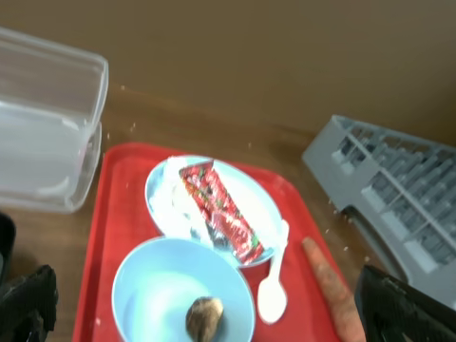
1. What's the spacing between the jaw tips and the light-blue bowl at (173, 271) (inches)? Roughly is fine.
My estimate: 9 in.
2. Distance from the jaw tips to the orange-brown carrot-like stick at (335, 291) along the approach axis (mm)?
182 mm forward.
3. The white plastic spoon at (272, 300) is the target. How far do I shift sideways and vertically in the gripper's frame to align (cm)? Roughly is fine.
Go 7 cm right and 19 cm down.
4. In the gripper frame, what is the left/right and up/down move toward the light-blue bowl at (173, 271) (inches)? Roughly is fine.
Shift 1 in left and 6 in down.
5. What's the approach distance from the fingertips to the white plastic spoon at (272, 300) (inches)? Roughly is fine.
6 in.
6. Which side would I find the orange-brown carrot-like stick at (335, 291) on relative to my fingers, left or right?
It's right for the orange-brown carrot-like stick at (335, 291).
